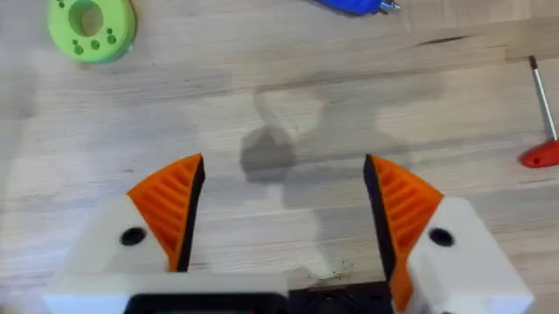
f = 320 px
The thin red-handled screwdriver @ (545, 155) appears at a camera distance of 35 cm.
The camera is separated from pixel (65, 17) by 34 cm.
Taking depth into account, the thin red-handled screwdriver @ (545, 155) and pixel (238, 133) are 34 cm apart.
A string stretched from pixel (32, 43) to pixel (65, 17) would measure 6 cm.
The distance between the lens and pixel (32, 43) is 36 cm.
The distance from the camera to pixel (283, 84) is 36 cm.
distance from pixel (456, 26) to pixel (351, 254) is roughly 29 cm
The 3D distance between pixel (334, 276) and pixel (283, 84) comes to 24 cm.
